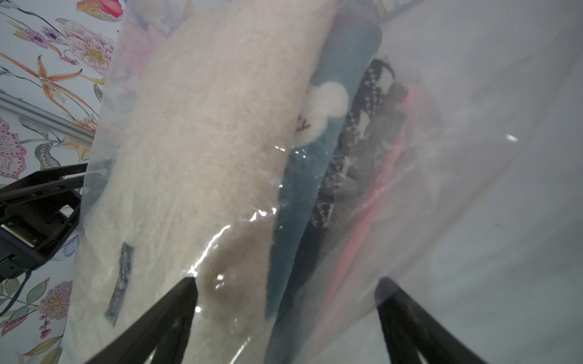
1. How far is the spot at (x=508, y=326) from where the picture was taken?
[A] 0.142 m [B] 0.077 m [C] 0.022 m [D] 0.042 m
[A] 0.142 m
2. Assess if the spot at (x=228, y=42) is at a larger distance from the camera than the spot at (x=409, y=336).
[A] Yes [B] No
[A] Yes
3. I want to know how far the spot at (x=230, y=41) is from the camera.
[A] 0.156 m [B] 0.107 m
[A] 0.156 m
